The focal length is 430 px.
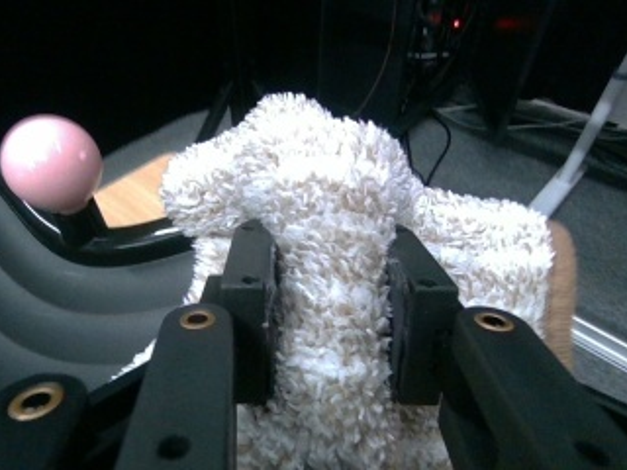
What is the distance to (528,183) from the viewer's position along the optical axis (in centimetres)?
151.1

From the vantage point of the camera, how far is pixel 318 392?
0.08 m

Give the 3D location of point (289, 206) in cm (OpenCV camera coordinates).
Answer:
(-0.6, -0.6, 9.5)

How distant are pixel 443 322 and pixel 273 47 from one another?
1439 millimetres

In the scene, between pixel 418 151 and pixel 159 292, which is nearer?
pixel 159 292

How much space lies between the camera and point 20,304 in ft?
0.55

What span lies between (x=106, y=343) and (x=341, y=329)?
11.7 centimetres

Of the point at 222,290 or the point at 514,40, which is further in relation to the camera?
the point at 514,40

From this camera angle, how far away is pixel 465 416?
0.235 feet

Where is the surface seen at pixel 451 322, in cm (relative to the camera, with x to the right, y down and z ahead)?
(2.5, 1.6, 7.9)

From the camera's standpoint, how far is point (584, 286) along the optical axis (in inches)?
47.76

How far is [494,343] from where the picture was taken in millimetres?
68

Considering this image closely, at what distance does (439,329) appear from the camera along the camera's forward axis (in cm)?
8.0

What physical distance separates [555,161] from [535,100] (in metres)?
0.38

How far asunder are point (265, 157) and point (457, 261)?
59mm

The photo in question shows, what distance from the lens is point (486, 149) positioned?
5.398ft

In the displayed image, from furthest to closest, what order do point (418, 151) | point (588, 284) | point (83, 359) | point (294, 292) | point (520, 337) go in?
point (418, 151)
point (588, 284)
point (83, 359)
point (294, 292)
point (520, 337)

